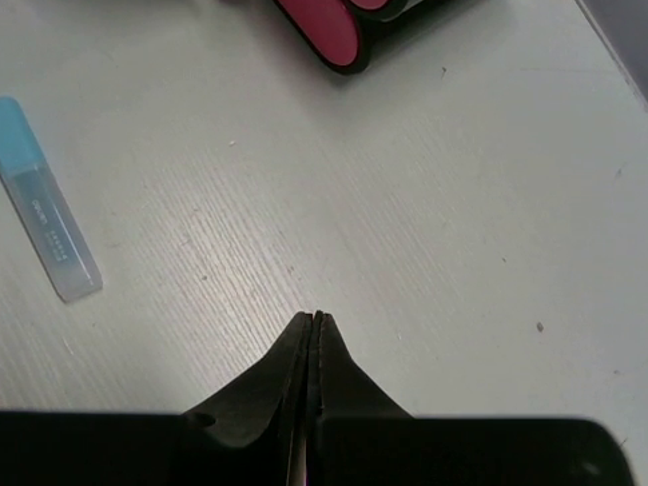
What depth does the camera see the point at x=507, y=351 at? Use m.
0.359 m.

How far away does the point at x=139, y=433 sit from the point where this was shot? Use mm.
33 mm.

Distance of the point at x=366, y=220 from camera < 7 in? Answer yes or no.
No.

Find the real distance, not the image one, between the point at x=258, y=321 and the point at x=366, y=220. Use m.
0.100 m.

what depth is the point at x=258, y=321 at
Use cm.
31.7 cm.

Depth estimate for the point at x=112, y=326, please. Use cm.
29.3 cm.

